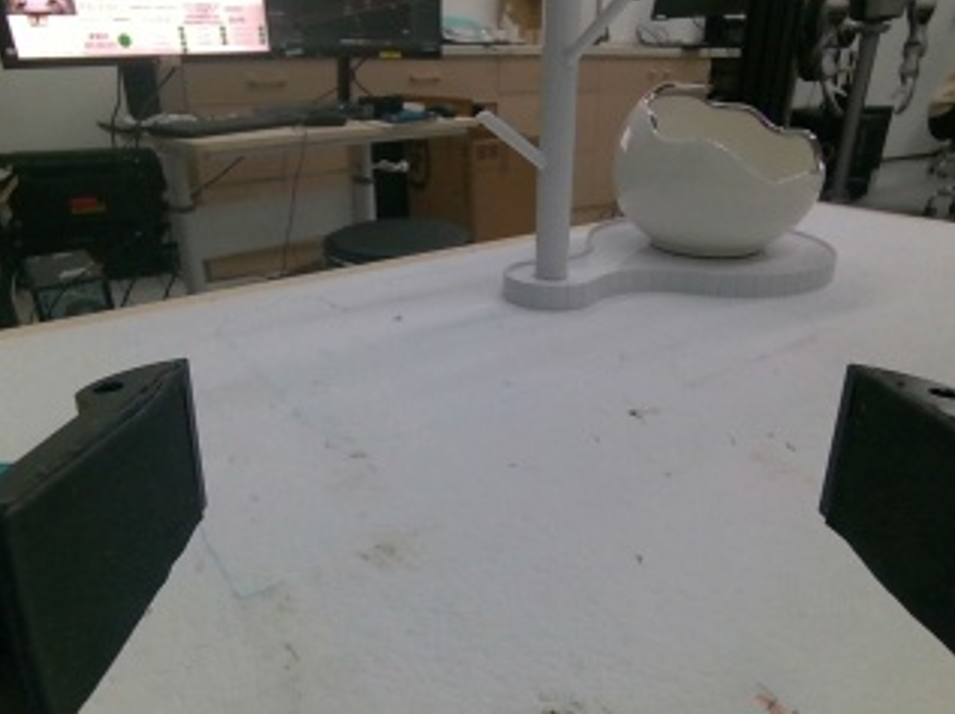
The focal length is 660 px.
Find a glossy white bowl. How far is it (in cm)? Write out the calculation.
Pixel: (718, 173)
Opposite edges: (621, 142), (801, 219)
Span in pixels = √((801 − 621)² + (219 − 142)²) = 196 px
Real span ≈ 12.4 cm
Distance from the camera = focal length × real span / span in pixels = 660 × 12.4 / 196 = 41.8 cm
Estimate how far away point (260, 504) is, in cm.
22.1
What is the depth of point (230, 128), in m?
1.45
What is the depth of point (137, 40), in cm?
148.9
